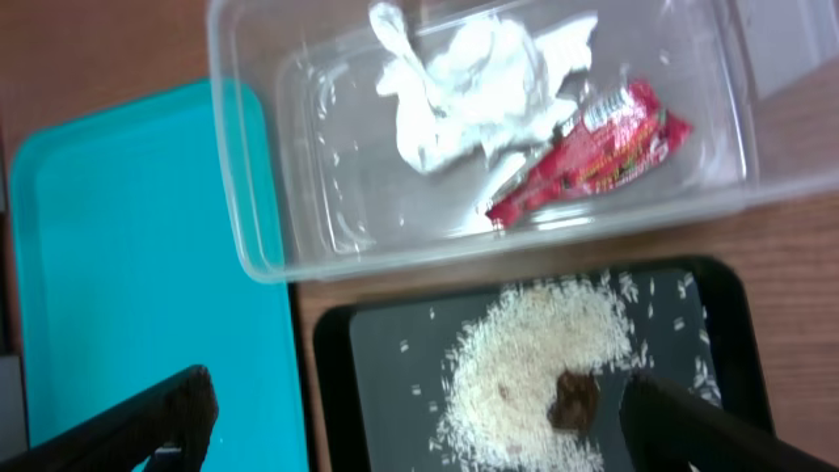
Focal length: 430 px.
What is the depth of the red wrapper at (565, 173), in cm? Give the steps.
Physical size ≈ 12.5 cm
Edges: (494, 221), (662, 109)
Size in pixels = √((662 - 494)² + (221 - 109)²) = 202 px
Depth = focal length × physical size / size in pixels = 430 × 12.5 / 202 = 26.6 cm
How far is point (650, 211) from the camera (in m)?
0.270
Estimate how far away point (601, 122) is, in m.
0.276
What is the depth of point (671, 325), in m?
0.275
